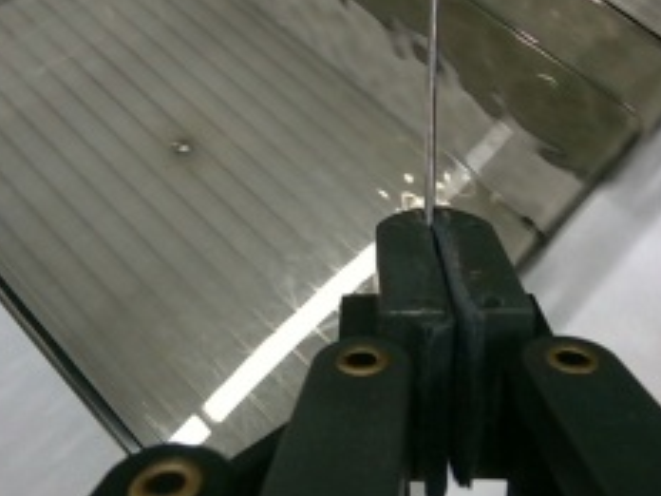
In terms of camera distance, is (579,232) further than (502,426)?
Yes

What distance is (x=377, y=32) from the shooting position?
23.4 cm

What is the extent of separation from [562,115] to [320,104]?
105 millimetres

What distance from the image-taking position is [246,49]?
0.271 metres

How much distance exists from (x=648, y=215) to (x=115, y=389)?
0.686 feet

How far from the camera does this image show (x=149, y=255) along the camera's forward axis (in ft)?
0.742

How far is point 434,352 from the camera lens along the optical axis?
7.9 cm

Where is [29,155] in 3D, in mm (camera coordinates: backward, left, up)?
(-243, 114, 36)

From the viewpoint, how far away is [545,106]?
0.632ft

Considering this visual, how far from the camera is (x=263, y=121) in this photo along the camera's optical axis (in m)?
0.254

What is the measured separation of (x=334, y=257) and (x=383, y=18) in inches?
3.58

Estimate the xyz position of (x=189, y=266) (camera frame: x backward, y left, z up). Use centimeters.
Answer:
(-22.5, 4.9, -0.6)

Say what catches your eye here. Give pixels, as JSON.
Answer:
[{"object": "thin metal utensil", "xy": [431, 47]}]

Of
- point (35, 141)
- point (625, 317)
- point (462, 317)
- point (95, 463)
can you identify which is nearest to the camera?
point (462, 317)

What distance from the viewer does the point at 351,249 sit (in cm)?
23.0

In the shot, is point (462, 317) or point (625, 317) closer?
point (462, 317)

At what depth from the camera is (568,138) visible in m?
0.191

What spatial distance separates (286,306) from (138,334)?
5.0cm
